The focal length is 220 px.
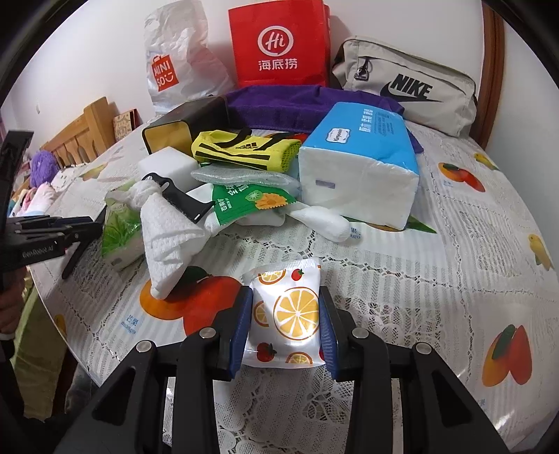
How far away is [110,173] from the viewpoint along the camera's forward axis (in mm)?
271

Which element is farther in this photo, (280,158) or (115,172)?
(115,172)

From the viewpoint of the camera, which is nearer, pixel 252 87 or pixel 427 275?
pixel 427 275

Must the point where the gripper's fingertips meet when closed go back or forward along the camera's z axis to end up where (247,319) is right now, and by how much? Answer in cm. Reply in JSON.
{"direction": "back", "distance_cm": 3.5}

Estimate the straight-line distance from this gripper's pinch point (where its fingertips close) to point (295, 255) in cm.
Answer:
3.1

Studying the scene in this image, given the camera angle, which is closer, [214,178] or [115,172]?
[214,178]

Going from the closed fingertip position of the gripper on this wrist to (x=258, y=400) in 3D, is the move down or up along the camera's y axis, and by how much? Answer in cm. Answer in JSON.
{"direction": "down", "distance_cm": 4.6}

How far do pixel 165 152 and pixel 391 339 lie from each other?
27.3 cm

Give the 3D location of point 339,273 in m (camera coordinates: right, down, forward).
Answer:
(0.036, 0.023, 0.136)

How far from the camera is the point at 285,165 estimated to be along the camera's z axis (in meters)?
0.177

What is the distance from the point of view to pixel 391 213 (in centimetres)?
15.0

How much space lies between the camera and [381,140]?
13.9 centimetres

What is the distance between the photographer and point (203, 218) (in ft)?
0.469

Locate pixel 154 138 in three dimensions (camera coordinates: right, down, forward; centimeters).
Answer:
(-16.7, -12.7, 22.0)

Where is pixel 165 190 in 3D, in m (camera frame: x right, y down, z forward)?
(-0.100, -0.040, 0.160)

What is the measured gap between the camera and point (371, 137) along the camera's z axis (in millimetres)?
142

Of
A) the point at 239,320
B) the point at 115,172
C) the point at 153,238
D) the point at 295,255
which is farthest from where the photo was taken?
the point at 115,172

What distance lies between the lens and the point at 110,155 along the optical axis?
333mm

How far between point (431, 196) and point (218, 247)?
213mm

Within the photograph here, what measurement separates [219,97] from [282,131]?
112 millimetres

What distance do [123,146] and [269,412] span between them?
531mm

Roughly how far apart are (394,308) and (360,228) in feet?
0.223

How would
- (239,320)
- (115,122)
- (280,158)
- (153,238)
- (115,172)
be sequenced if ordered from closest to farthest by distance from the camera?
(239,320) < (153,238) < (280,158) < (115,172) < (115,122)

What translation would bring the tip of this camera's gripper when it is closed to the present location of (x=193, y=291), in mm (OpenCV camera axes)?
(-61, -1, 2)

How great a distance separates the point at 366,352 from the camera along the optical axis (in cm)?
6.2

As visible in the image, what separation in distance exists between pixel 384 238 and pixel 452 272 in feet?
0.211

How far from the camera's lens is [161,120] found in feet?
0.713
